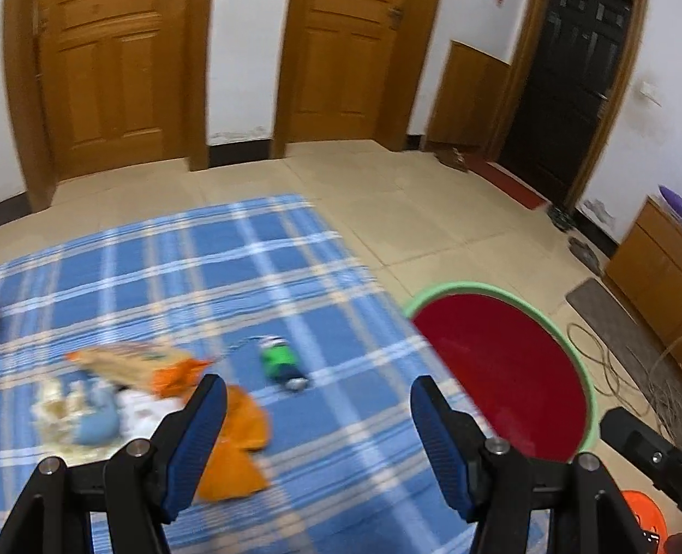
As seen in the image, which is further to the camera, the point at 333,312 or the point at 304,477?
the point at 333,312

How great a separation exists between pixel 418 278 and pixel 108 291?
43.05 inches

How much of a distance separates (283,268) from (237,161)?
1573 millimetres

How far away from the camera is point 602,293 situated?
1438mm

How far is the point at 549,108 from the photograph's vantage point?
2.035 meters

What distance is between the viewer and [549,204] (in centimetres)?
219.7

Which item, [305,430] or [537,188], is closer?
[305,430]

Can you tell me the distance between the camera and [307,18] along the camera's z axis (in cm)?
145.8

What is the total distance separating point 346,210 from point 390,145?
101.3 centimetres

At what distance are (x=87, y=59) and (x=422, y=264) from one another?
6.158 feet

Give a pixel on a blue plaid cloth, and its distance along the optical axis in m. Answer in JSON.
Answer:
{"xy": [305, 271], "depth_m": 0.313}

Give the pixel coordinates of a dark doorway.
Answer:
[578,75]

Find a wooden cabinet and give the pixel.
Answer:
(665, 260)

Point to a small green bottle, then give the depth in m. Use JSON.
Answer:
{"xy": [283, 364], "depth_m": 0.213}

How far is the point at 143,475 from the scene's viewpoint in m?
0.058

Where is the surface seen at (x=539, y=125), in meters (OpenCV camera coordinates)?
(1.607, -1.234, 2.165)

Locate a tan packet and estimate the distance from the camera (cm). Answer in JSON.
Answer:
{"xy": [136, 364], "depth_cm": 16.2}

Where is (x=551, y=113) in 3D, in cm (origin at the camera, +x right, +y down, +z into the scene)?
(166.6, -129.8, 202.7)

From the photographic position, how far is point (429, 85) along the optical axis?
6.437 ft

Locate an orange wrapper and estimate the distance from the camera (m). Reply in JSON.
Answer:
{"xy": [239, 446], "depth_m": 0.165}

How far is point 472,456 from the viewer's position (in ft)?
0.231

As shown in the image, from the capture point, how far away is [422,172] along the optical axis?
2016mm

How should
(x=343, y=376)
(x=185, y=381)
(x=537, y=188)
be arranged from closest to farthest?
(x=185, y=381) → (x=343, y=376) → (x=537, y=188)
